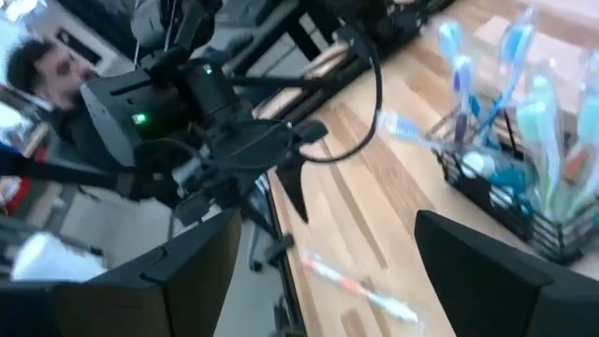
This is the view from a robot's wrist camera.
in-hand camera vertical offset from the tool axis to the toothbrush at (396, 307): 225 mm down.
left or right from the jaws to the toothbrush at (396, 307): Right.
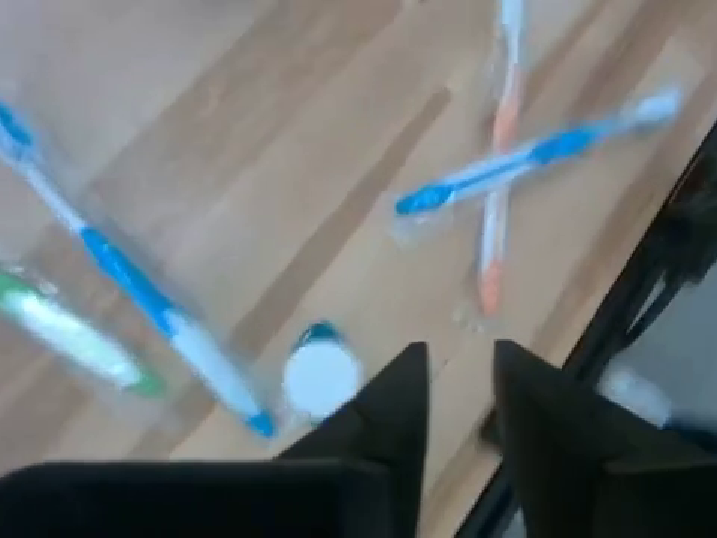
in-hand camera vertical offset from the tool axis to the toothbrush at (5, 132): 43 mm up.
left or right from the jaws to the toothbrush at (5, 132): Left.
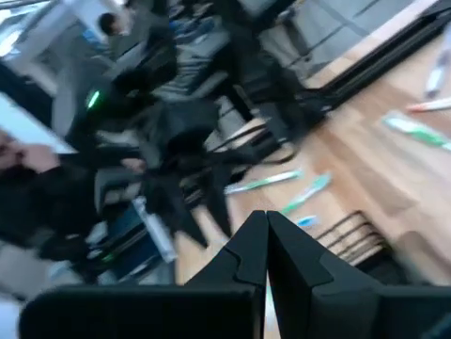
left or right from the jaws to the toothbrush at (321, 183): Right.
